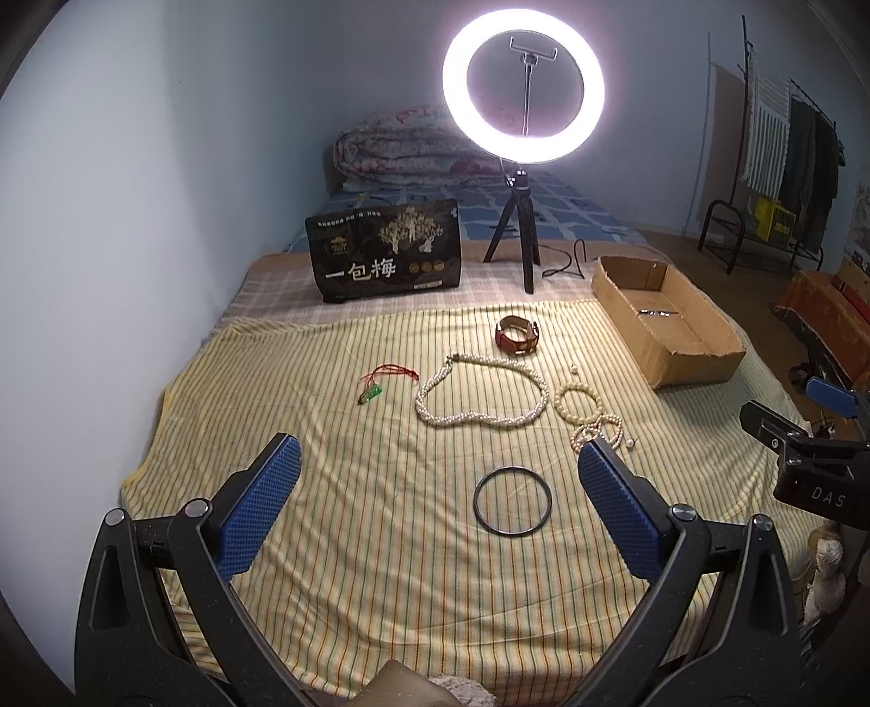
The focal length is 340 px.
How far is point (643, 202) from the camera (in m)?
1.70
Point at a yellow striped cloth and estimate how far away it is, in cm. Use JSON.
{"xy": [376, 565], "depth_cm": 23.1}
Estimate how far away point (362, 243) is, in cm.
49.6
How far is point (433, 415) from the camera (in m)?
0.36
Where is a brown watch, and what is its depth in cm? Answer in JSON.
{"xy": [509, 345], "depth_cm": 42.2}
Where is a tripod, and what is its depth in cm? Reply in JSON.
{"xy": [521, 194], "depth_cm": 50.3}
